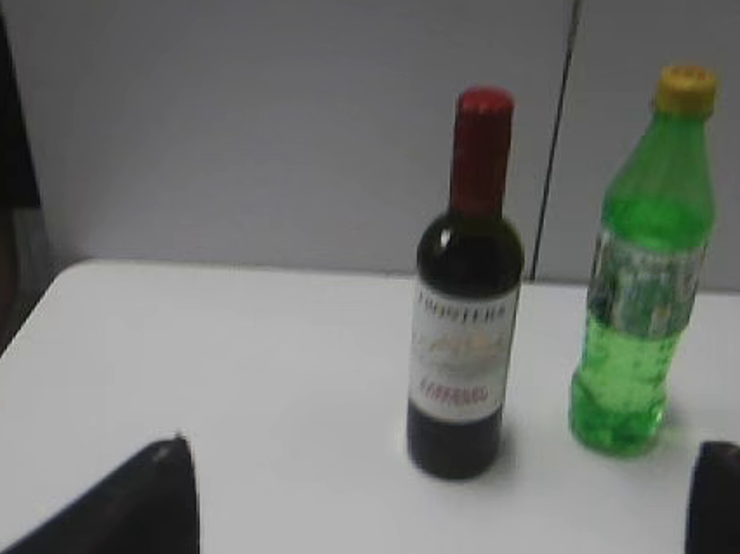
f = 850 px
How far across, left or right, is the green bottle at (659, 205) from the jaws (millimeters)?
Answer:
123 mm to the right.
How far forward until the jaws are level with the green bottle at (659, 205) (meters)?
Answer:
~0.353 m.
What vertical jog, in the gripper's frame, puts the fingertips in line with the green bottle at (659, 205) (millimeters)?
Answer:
54 mm down.
